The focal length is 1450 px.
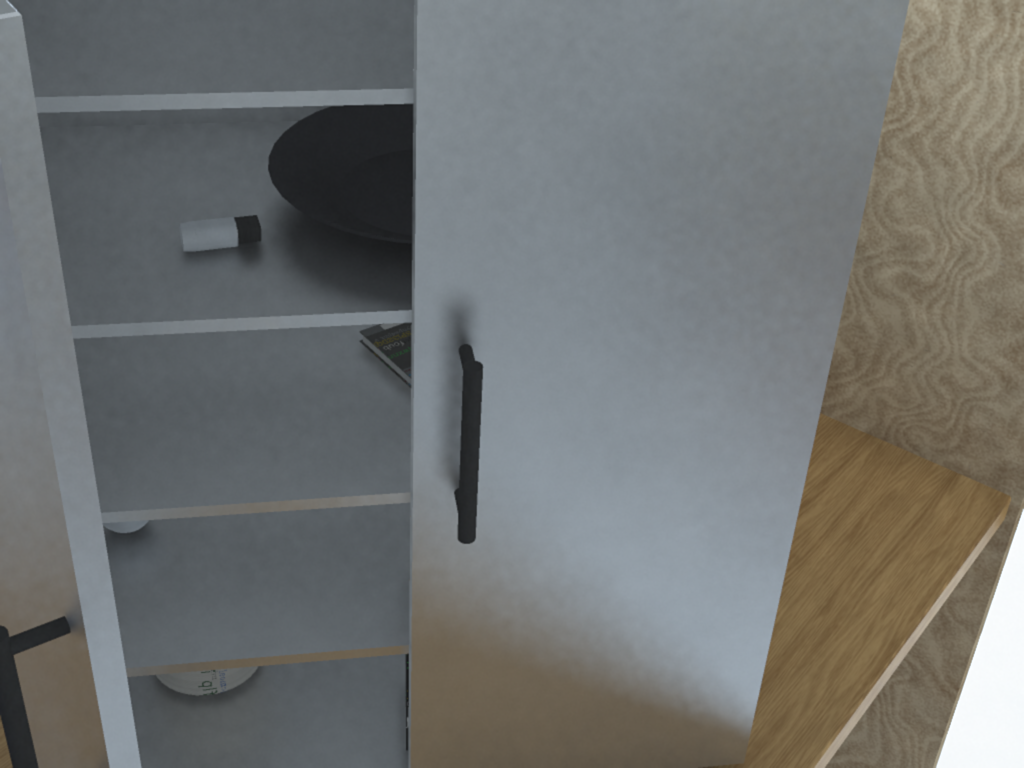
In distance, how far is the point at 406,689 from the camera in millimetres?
1080

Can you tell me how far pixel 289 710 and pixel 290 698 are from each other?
0.012 meters

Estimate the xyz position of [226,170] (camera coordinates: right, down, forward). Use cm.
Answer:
(-18.4, -13.8, 93.4)

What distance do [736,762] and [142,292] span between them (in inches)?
22.30

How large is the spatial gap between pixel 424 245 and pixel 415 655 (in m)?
0.314

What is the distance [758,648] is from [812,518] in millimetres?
329

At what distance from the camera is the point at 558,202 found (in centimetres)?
76.8

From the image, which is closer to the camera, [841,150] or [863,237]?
[841,150]

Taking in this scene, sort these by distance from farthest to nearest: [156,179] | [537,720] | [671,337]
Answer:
1. [537,720]
2. [156,179]
3. [671,337]

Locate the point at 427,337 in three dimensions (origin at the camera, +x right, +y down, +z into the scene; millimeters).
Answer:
(-47, -26, 806)

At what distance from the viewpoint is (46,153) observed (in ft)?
3.086

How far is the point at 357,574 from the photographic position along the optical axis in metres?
1.022

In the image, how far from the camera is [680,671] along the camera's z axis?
3.302 feet

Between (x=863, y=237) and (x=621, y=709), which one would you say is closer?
(x=621, y=709)

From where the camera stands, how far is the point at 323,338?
1.021m

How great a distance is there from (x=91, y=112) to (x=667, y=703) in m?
0.569

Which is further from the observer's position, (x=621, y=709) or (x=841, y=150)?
(x=621, y=709)

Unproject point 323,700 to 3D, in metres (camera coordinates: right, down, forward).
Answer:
(-0.144, 0.241, 1.102)

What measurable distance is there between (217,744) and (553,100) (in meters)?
0.576

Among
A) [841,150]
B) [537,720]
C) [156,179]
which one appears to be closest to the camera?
[841,150]

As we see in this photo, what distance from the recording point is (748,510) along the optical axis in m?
0.925

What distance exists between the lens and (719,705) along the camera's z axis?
3.395 feet

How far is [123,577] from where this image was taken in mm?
1009
